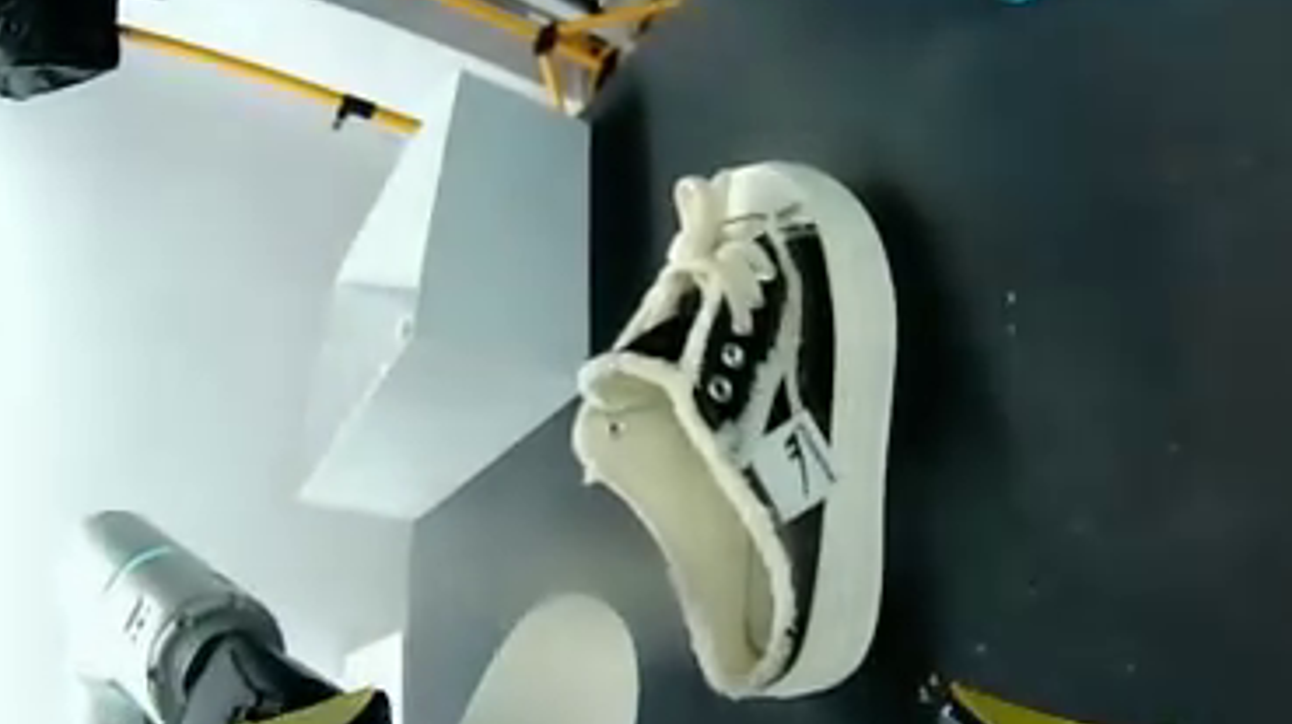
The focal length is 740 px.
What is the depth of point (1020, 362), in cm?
27.2
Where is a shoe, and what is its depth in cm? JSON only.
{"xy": [730, 417], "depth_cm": 28.1}
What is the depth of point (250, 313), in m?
1.538
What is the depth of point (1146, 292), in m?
0.230
